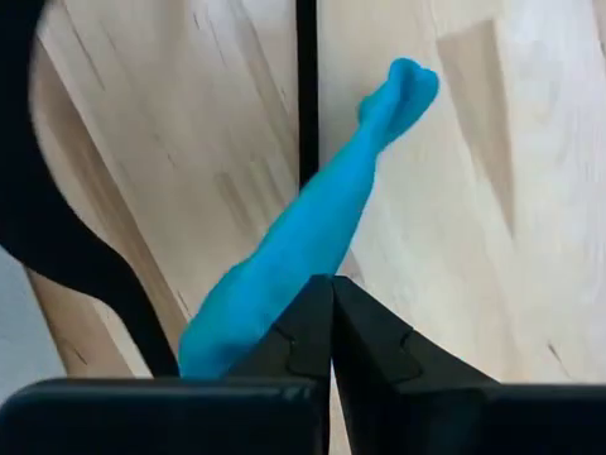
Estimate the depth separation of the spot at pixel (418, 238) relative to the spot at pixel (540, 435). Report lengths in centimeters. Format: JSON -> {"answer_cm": 19.1}
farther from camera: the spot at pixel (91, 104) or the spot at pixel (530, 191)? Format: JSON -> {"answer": "spot at pixel (530, 191)"}
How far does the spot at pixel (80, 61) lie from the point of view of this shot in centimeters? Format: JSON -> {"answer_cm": 19.4}
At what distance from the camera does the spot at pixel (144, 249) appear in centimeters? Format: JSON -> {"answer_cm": 21.5}
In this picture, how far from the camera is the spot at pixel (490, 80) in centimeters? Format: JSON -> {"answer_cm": 21.5}
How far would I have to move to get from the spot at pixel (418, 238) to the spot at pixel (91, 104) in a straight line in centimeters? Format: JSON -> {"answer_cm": 18.3}
